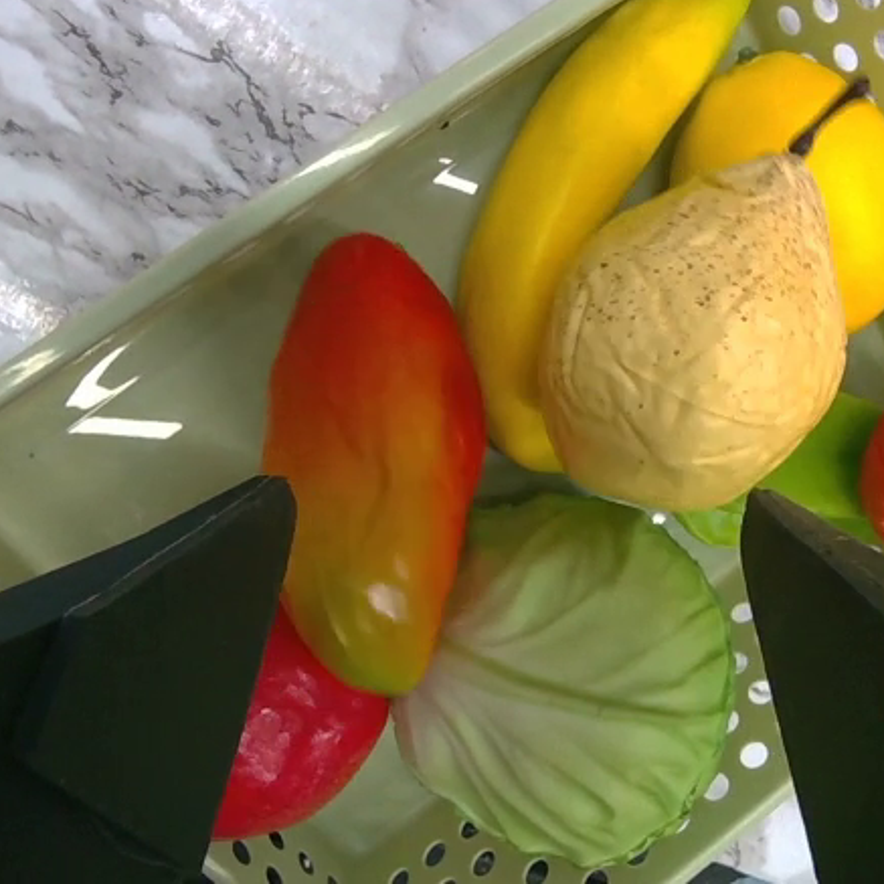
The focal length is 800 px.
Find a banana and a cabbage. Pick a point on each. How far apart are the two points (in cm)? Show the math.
Banana: pixel (579, 156), depth ≈ 19.6 cm
Cabbage: pixel (579, 682), depth ≈ 19.4 cm
Difference across the image ≈ 13.0 cm
Depth difference = 19.6 - 19.4 = 0.2 cm
Straight-line distance = √(difference across the image² + depth difference²) = √(13.0² + 0.2²) = 13.0 cm
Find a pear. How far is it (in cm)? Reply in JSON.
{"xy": [700, 338], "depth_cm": 16.5}
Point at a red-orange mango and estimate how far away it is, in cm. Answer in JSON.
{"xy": [377, 442], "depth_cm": 17.6}
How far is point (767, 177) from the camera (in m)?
0.171
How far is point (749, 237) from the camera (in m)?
0.166
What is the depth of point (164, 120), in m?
0.205
